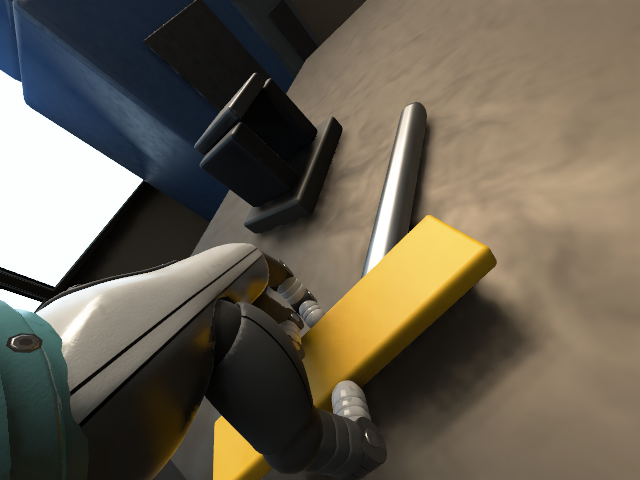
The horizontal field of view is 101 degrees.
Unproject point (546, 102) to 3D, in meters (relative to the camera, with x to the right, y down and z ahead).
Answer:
(0.166, -0.101, 0.195)

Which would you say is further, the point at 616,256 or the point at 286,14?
the point at 286,14

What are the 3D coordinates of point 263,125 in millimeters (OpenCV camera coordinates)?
(-85, -173, 401)

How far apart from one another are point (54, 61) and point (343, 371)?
1531 mm

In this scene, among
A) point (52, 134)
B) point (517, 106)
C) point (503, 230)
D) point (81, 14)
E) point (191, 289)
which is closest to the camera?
point (191, 289)

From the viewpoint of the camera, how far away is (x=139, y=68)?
3.535 feet

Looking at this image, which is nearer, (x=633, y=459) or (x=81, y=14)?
(x=633, y=459)

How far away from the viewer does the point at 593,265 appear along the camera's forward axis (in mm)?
127

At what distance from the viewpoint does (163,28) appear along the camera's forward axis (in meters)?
1.16

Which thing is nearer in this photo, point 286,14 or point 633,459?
point 633,459

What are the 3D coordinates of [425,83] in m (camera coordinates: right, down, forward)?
(0.132, -0.195, 0.331)

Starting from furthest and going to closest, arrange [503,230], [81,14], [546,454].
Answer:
1. [81,14]
2. [503,230]
3. [546,454]

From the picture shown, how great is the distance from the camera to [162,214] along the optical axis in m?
1.69

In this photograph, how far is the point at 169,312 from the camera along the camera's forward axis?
0.210 feet

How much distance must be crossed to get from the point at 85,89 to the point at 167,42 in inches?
15.37

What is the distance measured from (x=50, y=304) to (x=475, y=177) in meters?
0.24

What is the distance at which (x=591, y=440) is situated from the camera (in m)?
0.10

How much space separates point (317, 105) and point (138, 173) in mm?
1375

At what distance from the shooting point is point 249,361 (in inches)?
3.03

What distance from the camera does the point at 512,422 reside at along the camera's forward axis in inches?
4.59

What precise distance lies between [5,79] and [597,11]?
6.944 feet

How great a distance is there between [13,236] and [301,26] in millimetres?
2302

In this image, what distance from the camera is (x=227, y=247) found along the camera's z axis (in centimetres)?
11.7
